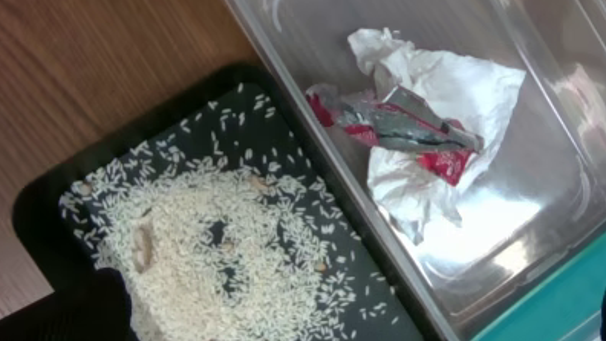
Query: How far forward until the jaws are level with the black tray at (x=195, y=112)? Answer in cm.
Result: 26 cm.
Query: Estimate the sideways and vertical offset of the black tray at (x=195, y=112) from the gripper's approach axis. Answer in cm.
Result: Left by 13 cm / down by 8 cm.
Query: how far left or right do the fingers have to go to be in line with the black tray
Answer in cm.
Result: Left by 13 cm.
